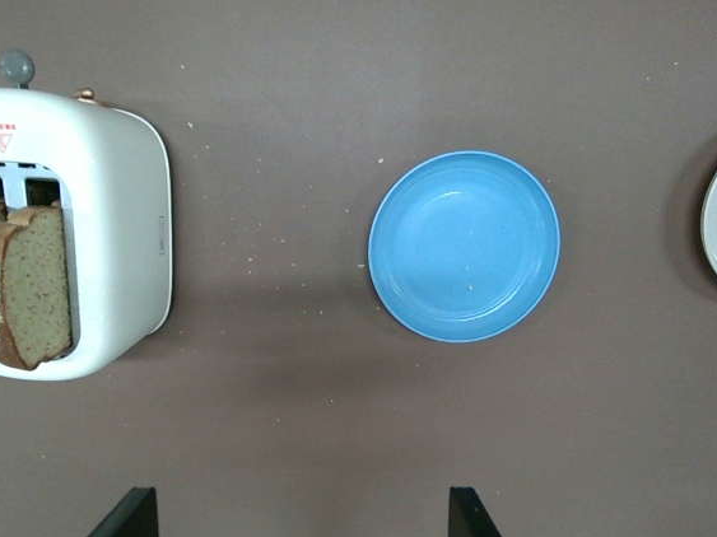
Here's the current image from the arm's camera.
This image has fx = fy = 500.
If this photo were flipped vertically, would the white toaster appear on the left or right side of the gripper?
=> Left
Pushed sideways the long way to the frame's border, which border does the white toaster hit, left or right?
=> Right
